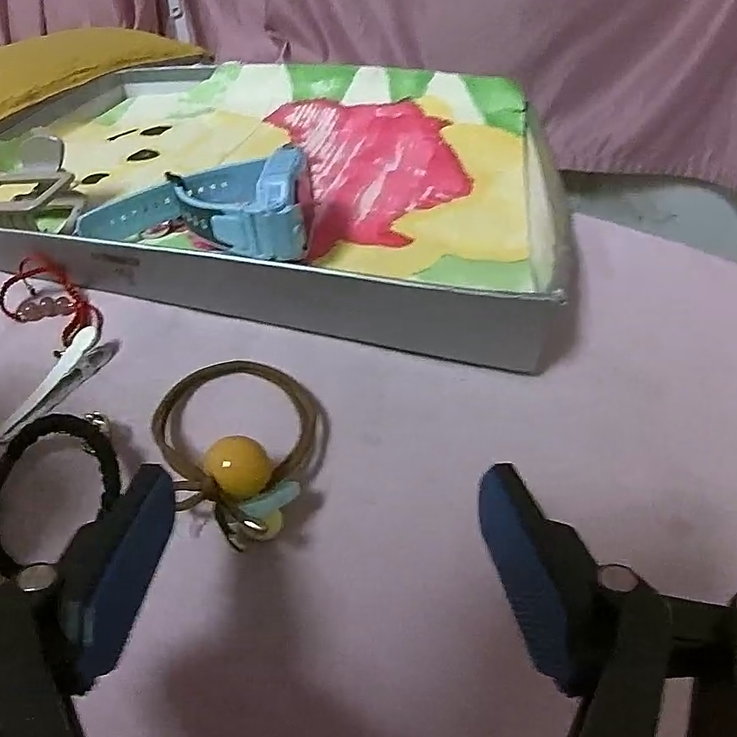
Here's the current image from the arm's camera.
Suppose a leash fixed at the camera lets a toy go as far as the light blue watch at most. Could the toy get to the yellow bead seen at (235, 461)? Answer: yes
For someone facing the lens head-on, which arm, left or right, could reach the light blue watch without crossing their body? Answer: right
